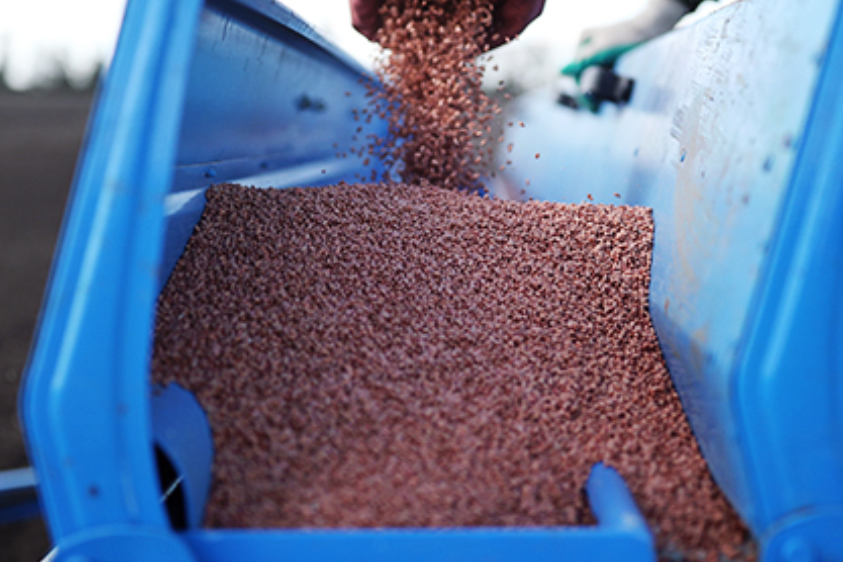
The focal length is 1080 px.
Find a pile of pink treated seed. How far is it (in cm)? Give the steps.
Location: (431, 366)
Endpoints: (160, 302), (686, 423)
Size in pixels = √((686 − 160)² + (423 − 302)²) = 540 px
Physical size ≈ 41.6 cm
Distance from the camera = focal length × physical size ÷ size in pixels = 1080 × 41.6 ÷ 540 = 83.2 cm
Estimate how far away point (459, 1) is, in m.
1.159
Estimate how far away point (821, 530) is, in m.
0.643
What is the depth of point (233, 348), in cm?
81.8
